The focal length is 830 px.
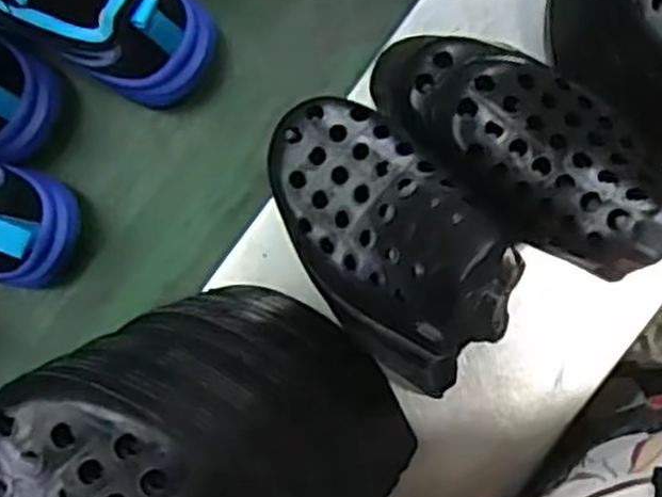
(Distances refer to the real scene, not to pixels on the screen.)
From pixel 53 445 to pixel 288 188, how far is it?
14.2 cm

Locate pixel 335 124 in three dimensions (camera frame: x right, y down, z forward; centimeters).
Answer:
(0.3, -5.3, 36.3)

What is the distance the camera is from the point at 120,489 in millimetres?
309

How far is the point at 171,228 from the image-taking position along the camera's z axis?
0.554 m

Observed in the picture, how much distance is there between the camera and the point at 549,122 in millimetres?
361

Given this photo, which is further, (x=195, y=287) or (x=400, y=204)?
(x=195, y=287)

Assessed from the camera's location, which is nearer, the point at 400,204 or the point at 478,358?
the point at 400,204

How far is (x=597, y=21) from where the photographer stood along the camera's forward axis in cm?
45.5

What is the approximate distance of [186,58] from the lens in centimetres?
52.6

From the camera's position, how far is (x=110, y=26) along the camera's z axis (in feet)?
1.516

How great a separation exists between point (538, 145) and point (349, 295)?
0.349 feet

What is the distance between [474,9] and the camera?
53.0 cm

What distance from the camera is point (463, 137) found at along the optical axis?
1.192 feet

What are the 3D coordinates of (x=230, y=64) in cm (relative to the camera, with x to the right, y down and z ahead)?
(-6.5, -12.0, 56.2)

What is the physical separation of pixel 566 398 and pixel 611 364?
0.117ft

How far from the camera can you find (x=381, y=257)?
0.350 metres

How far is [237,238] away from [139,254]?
0.249 feet

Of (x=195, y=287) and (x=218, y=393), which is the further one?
(x=195, y=287)

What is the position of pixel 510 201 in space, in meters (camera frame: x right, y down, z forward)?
(0.079, -0.020, 0.357)

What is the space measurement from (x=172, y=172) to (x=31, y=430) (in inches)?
10.71

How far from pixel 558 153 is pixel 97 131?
1.094 ft
